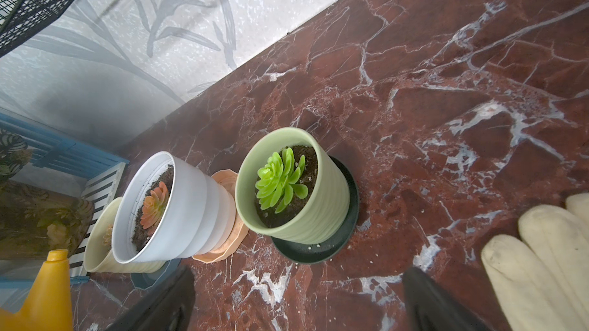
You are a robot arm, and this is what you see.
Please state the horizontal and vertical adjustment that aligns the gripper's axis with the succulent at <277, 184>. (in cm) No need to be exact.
Left by 2 cm / down by 4 cm
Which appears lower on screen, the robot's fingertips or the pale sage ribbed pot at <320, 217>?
The robot's fingertips
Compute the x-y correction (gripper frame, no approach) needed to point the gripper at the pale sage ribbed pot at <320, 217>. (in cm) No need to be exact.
Right by 2 cm / down by 5 cm
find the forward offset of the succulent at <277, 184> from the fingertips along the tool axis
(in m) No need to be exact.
Approximately 0.12 m
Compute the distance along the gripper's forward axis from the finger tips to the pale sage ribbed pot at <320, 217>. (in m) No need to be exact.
Approximately 0.09 m
